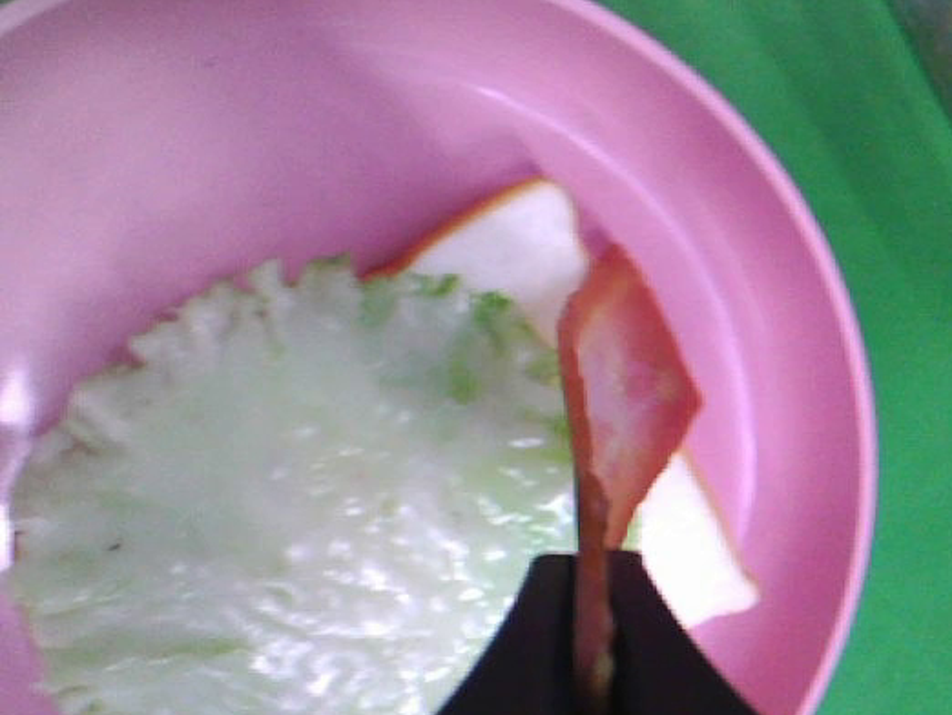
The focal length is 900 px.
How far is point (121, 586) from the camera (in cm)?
16.0
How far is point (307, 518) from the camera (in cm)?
16.7
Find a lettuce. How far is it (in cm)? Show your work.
Location: (292, 529)
Edges: (66, 714), (525, 323)
Size in the image = sqrt((525 - 66)^2 + (714 - 323)^2) = 603 px
Real size: about 10.9 cm
Depth = focal length * real size / size in the image = 900 * 10.9 / 603 = 16.3 cm
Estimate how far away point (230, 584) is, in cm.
16.4
